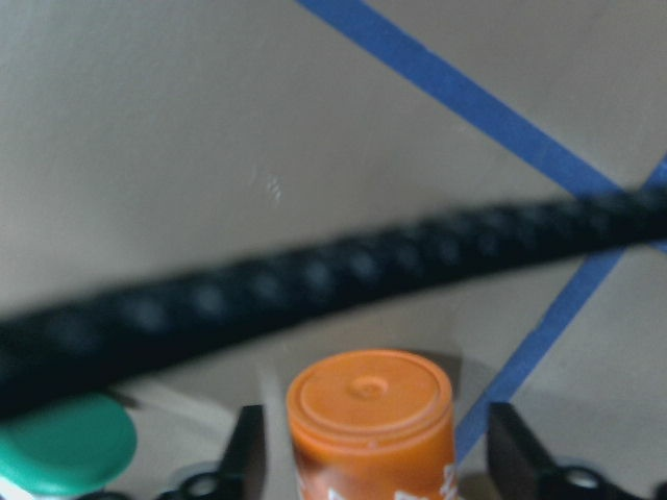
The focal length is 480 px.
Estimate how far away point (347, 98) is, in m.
0.140
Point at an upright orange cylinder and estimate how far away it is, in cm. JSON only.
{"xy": [371, 417], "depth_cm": 13.0}
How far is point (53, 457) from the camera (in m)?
0.127
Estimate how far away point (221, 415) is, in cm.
16.4
